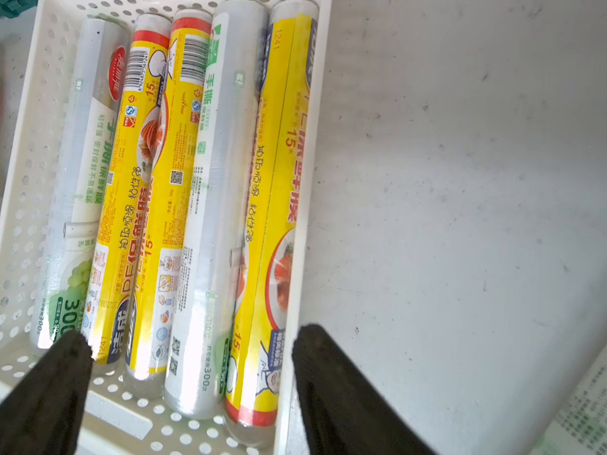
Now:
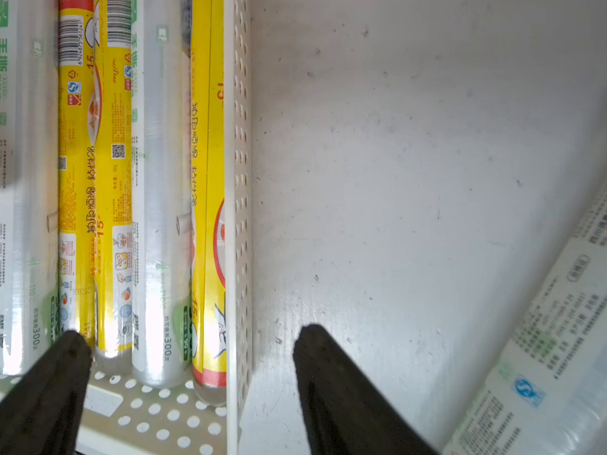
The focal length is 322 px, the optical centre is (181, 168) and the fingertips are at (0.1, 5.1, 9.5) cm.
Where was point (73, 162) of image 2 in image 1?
[118, 178]
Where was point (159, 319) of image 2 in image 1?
[199, 347]
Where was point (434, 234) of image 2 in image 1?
[479, 305]
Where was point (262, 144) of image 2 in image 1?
[314, 193]
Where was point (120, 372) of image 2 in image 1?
[148, 396]
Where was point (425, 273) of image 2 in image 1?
[468, 342]
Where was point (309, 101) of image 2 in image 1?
[365, 160]
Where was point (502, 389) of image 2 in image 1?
out of view
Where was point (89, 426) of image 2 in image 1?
[119, 445]
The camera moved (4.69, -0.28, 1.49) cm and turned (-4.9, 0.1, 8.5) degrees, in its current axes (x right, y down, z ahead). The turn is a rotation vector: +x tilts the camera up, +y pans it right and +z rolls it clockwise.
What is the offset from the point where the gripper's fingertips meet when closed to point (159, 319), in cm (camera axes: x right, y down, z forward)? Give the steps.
Same point in image 1: (199, 347)
Lens distortion: small
Without the rotation = (199, 347) rotated by (4.9, -0.1, -8.5) degrees = (221, 308)
Shift in x = 221 - 159 = 62 px
Pixels from centre = 221 - 181 = 40 px
Depth = (focal length * move right - pixels from centre * move ahead) / shift = (322 * 4.69 - 40 * 1.49) / 62 = (1510.18 - 59.6) / 62 = 1450.58 / 62 = 23.4 cm
Right of the camera: about -1.6 cm
Down from the camera: about 10.3 cm
From the fingertips = (right, down, depth) - fingertips = (-1.6, 10.3, 23.4) - (0.1, 5.1, 9.5) = (-1.7, 5.2, 13.9) cm
Is that point where the fingertips would close? no
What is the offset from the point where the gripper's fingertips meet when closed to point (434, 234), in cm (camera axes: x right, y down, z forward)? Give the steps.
Same point in image 1: (479, 305)
Lens distortion: small
Without the rotation = (479, 305) rotated by (4.9, -0.1, -8.5) degrees = (485, 230)
Shift in x = 485 - 434 = 51 px
Pixels from centre = 485 - 181 = 304 px
Depth = (focal length * move right - pixels from centre * move ahead) / shift = (322 * 4.69 - 304 * 1.49) / 51 = (1510.18 - 452.96) / 51 = 1057.22 / 51 = 20.7 cm
Right of the camera: about 16.3 cm
Down from the camera: about 4.0 cm
From the fingertips = (right, down, depth) - fingertips = (16.3, 4.0, 20.7) - (0.1, 5.1, 9.5) = (16.2, -1.1, 11.2) cm
Is that point where the fingertips would close? no
